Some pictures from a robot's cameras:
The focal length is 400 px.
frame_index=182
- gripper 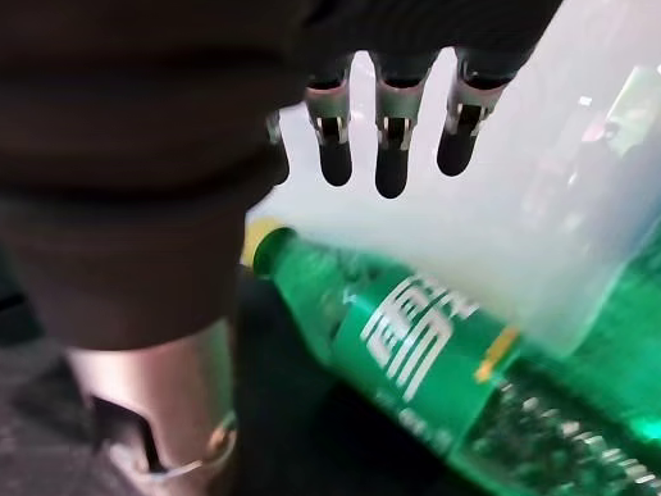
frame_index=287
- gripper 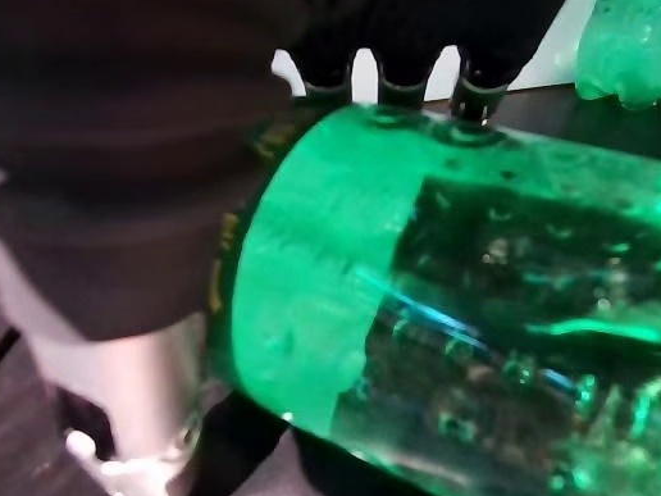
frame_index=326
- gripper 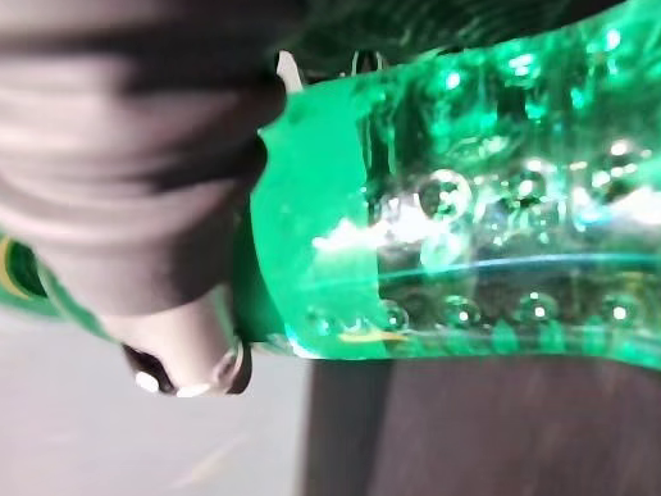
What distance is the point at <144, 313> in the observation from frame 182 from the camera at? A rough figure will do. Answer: 64 millimeters
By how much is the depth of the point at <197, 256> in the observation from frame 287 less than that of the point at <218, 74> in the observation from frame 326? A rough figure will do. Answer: 22 millimeters
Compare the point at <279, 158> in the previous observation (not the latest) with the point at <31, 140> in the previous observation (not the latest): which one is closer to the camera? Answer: The point at <31, 140> in the previous observation (not the latest)
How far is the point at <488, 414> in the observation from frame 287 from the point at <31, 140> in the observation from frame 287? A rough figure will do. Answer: 73 millimeters
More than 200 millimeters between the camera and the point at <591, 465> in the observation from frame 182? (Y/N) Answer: N
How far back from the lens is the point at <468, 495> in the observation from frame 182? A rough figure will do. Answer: 156 millimeters
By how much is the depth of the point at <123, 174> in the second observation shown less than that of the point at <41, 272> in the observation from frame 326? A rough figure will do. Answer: 77 millimeters
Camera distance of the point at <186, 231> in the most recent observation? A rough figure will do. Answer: 89 millimeters
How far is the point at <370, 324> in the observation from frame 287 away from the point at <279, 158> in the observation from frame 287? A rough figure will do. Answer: 39 millimeters
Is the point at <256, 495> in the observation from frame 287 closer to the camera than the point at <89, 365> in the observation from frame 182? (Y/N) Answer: N
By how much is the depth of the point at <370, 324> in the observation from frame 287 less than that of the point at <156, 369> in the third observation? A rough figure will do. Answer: 42 millimeters
